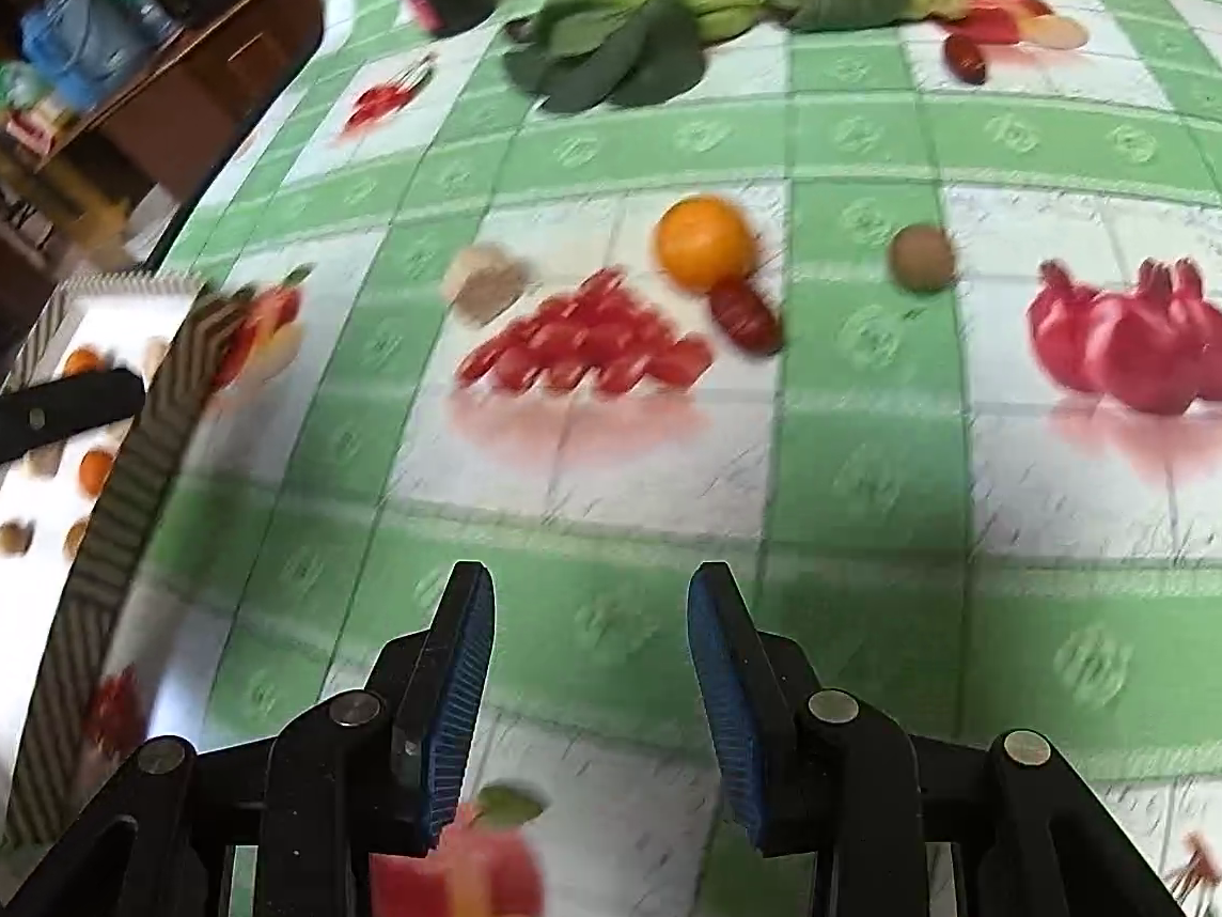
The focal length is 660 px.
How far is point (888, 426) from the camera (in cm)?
17.9
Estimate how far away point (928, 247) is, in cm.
17.9
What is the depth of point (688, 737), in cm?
15.9
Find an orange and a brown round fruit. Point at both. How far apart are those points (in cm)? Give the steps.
Orange: at (702, 243), depth ≈ 20.1 cm
Brown round fruit: at (922, 252), depth ≈ 18.0 cm
Offset in the image plane ≈ 6.7 cm
Depth offset = 20.1 - 18.0 = 2.1 cm
Straight-line distance = sqrt(offset in the image plane^2 + depth offset^2) = sqrt(6.7^2 + 2.1^2) = 7.0 cm
